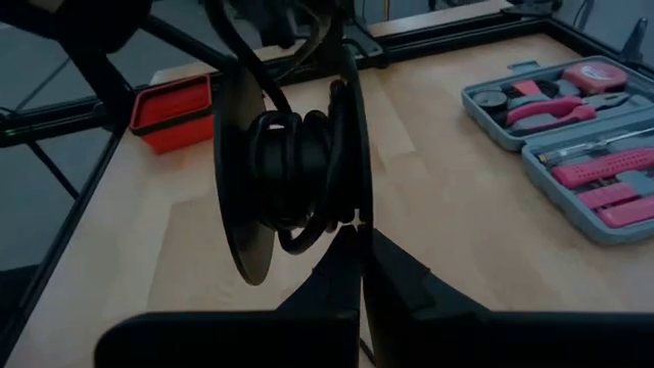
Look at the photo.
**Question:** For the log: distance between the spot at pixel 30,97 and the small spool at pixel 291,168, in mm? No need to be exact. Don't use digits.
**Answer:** three thousand four hundred ninety-nine millimetres

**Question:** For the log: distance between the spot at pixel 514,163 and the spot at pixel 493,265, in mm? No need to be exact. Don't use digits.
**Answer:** one hundred thirty-seven millimetres

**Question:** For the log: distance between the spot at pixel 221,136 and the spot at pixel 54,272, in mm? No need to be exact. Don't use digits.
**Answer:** three hundred eighty-three millimetres

